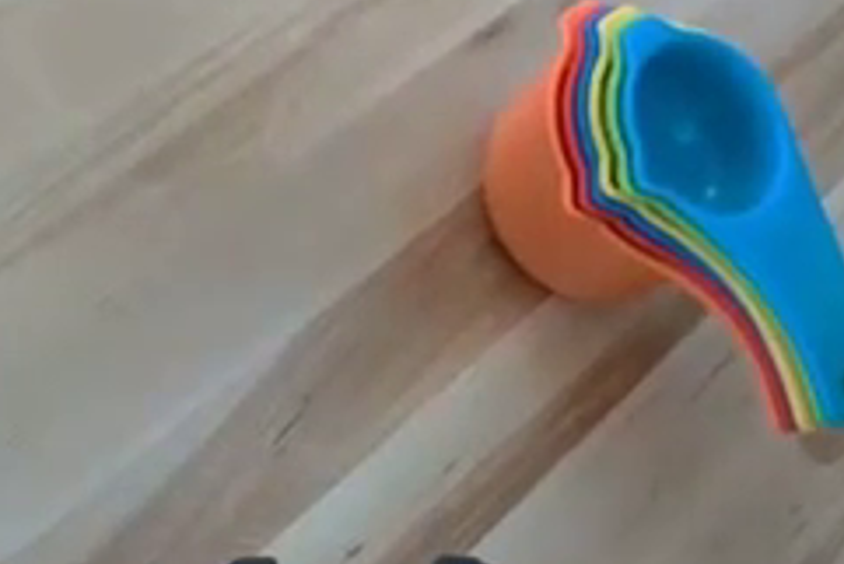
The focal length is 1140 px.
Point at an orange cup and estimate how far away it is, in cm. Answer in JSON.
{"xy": [572, 253], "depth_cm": 35.5}
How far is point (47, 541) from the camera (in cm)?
31.6
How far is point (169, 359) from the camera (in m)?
0.340
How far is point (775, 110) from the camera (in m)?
0.352
